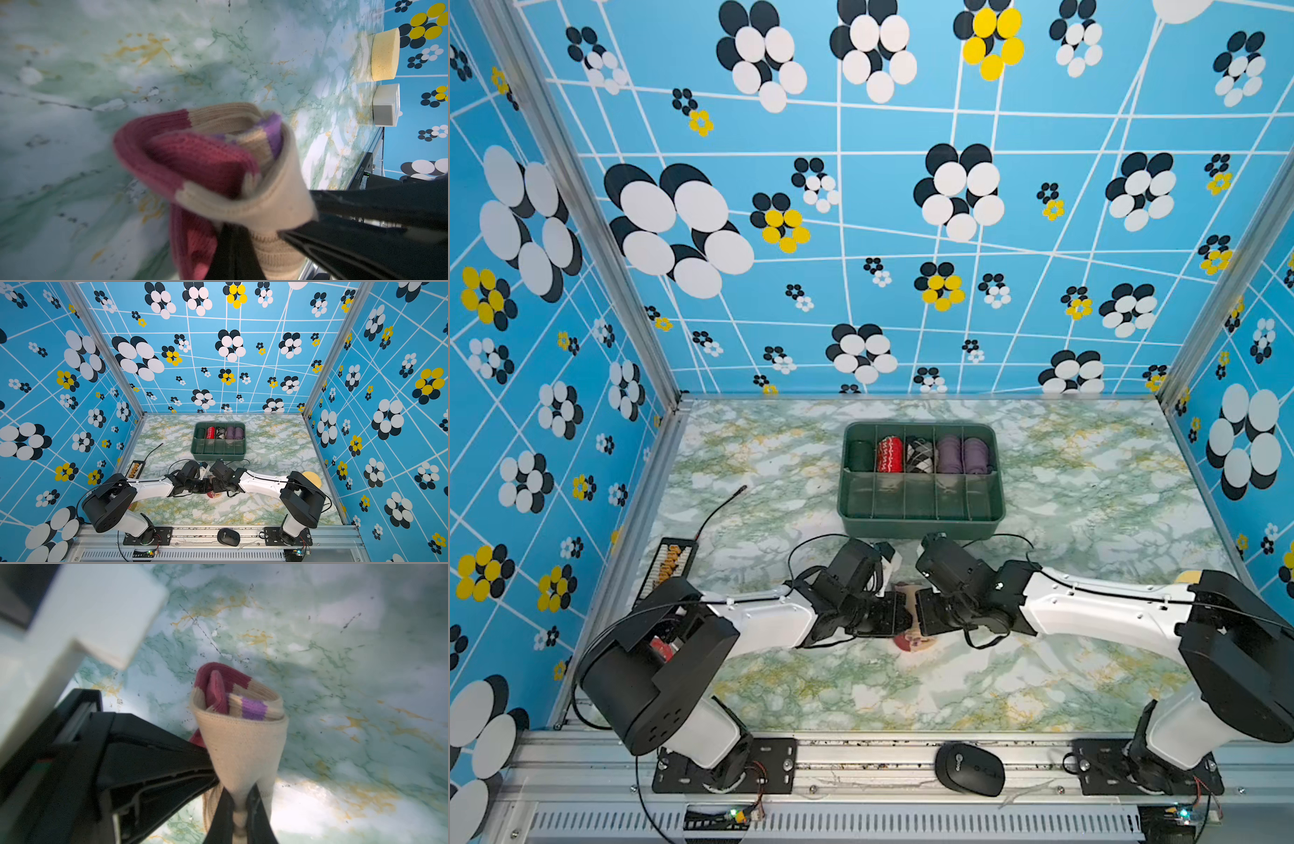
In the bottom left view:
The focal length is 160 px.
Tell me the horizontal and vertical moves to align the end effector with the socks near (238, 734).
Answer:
0.1 in to the right; 1.6 in up
